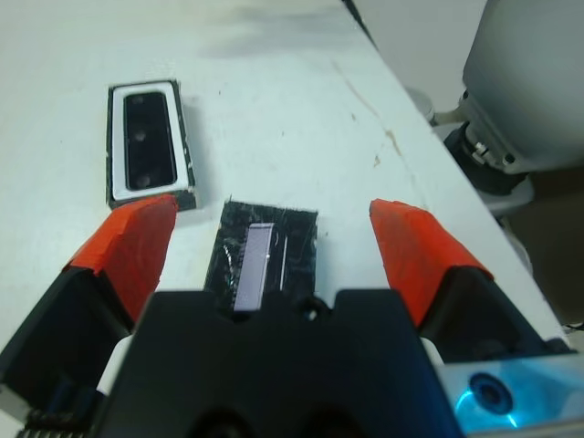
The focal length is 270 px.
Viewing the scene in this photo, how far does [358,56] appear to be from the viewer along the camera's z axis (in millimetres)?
265

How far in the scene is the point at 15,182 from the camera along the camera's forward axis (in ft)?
0.590

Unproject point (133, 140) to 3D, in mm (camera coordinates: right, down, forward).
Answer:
(-93, -59, 180)

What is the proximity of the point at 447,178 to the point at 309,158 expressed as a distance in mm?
101

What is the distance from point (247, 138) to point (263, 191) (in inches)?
1.98

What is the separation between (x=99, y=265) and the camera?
72 mm

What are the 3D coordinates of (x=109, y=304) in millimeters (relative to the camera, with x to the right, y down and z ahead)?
(-46, 21, 77)

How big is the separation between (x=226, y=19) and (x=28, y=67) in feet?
0.622

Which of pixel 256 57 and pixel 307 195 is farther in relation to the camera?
pixel 256 57

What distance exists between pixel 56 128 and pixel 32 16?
0.181m

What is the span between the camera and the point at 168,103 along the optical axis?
0.648ft

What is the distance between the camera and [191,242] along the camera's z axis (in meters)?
0.168

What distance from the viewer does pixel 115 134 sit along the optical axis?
18.1 cm

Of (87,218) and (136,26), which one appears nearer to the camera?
(87,218)

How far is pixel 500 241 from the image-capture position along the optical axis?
0.176m

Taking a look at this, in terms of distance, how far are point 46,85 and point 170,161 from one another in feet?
0.501

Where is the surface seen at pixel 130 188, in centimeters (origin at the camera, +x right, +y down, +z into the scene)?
(-8.5, -2.4, 16.1)

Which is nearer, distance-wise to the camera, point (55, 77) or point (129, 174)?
point (129, 174)

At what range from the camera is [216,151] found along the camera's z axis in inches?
7.93

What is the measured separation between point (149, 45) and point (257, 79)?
112 mm

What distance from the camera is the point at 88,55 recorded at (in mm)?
245
